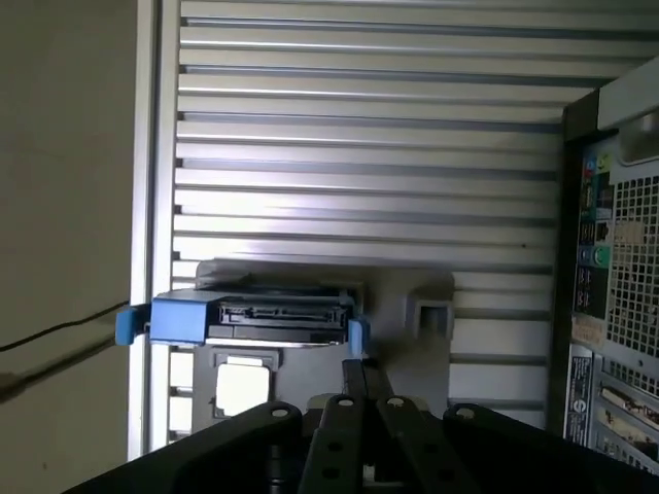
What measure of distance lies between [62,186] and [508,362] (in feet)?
4.184

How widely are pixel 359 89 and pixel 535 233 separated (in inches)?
7.57

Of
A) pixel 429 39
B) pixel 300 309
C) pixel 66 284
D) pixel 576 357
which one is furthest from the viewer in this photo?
pixel 66 284

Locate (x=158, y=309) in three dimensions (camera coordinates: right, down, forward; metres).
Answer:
(-0.080, 0.026, 0.189)

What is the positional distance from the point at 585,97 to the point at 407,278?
0.630 ft

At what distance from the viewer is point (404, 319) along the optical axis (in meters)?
0.342

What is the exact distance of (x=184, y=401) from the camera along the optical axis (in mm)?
348

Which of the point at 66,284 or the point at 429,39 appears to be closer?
the point at 429,39

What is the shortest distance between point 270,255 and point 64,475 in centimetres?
127.7

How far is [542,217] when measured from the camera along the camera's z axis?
0.343m

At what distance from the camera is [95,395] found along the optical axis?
1.169 metres

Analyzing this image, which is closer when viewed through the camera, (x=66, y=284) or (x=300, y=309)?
(x=300, y=309)

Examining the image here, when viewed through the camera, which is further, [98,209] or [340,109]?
[98,209]

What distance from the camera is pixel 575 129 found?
31.6 centimetres

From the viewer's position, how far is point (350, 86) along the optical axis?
0.343 metres

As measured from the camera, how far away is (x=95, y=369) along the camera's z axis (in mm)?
1168

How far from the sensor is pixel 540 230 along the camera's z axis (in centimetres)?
34.3

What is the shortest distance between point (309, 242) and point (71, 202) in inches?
43.75

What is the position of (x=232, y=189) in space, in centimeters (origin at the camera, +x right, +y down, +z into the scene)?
(-8.2, -5.4, 34.7)

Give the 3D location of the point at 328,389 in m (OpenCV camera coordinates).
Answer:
(0.000, 0.114, 0.339)

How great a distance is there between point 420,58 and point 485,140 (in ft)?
0.289

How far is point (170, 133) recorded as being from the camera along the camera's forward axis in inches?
13.75

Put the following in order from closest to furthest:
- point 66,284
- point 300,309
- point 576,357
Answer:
1. point 300,309
2. point 576,357
3. point 66,284
